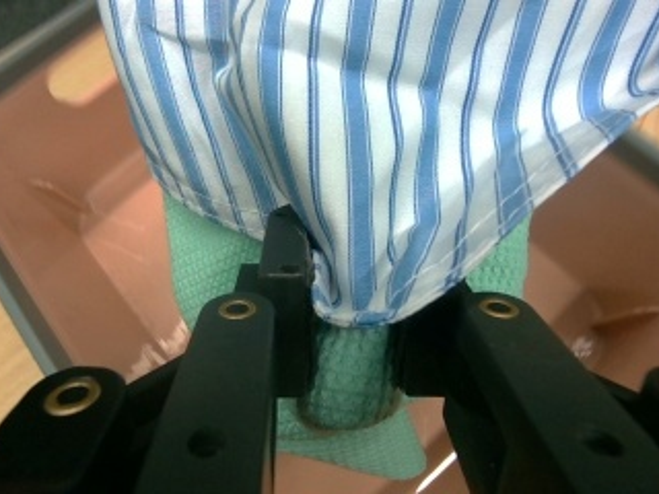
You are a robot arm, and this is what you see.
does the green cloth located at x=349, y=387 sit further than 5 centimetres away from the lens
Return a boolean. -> true
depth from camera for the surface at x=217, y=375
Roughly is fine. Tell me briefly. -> Depth: 6 centimetres.
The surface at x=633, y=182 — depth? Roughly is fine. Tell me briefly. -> That's 16 centimetres.
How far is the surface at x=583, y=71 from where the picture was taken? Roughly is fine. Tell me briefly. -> Maybe 8 centimetres.
